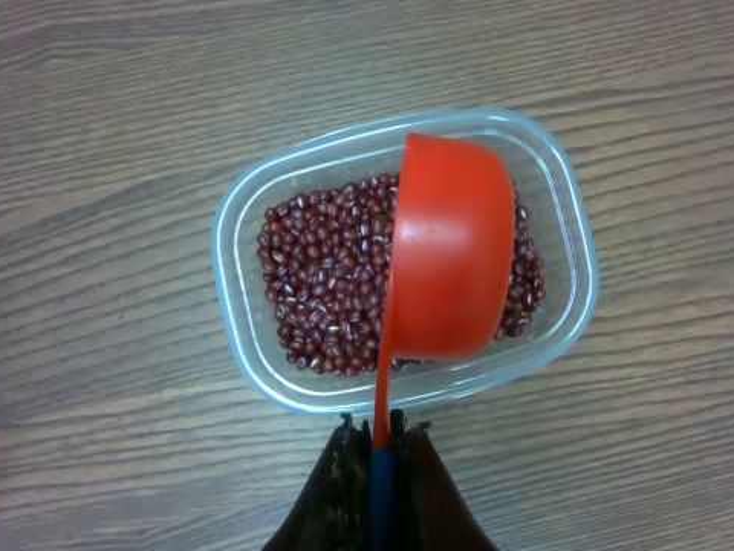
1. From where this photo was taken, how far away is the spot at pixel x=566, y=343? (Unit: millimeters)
204
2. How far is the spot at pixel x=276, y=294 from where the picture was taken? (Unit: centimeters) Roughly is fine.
24
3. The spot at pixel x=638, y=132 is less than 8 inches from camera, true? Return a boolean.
false
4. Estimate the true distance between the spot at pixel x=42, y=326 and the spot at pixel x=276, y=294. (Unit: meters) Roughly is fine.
0.15
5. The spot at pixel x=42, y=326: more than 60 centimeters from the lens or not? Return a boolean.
false
